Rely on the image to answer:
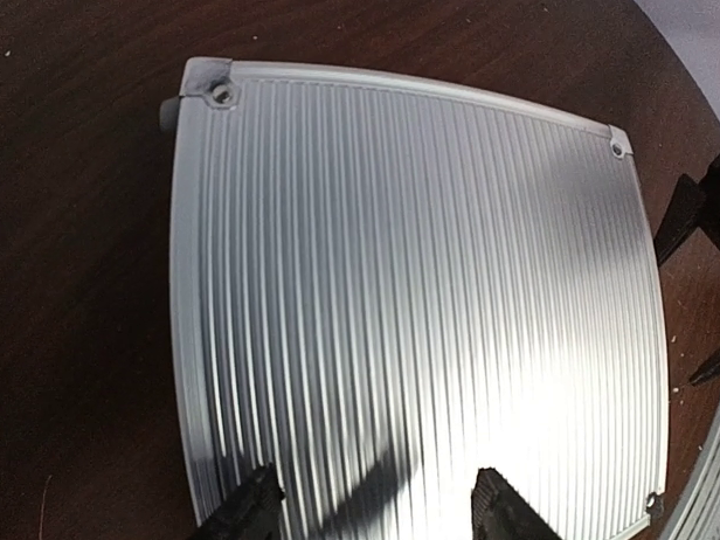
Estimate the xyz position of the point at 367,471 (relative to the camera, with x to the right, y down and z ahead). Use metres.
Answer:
(0.002, 0.056, 0.100)

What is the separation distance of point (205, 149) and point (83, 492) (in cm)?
15.3

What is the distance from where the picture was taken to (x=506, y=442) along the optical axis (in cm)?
11.2

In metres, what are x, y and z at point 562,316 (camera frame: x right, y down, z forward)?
(0.073, 0.016, 0.129)

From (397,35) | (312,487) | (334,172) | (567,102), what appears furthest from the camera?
(567,102)

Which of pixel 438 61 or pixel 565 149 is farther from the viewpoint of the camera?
pixel 438 61

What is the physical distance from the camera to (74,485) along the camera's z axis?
4.85 inches

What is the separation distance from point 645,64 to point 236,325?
1.532 feet

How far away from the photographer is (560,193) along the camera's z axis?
142 millimetres

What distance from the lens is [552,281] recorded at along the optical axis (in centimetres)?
13.1

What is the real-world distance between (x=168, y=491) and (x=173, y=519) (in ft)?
0.04

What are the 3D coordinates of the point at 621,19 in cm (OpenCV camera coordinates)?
(29.4, -29.1, 31.9)

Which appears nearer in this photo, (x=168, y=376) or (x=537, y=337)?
(x=537, y=337)

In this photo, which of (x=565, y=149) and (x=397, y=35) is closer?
(x=565, y=149)

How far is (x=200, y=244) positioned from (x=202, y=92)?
0.05 m

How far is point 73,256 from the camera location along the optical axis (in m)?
0.14

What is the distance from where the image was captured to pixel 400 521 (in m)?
0.10

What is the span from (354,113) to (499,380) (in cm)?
9.9

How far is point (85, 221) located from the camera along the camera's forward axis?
147 millimetres

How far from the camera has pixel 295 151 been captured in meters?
0.12

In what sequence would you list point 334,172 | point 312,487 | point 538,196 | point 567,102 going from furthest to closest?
point 567,102 → point 538,196 → point 334,172 → point 312,487

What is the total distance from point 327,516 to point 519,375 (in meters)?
0.07

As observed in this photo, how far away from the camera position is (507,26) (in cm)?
24.5
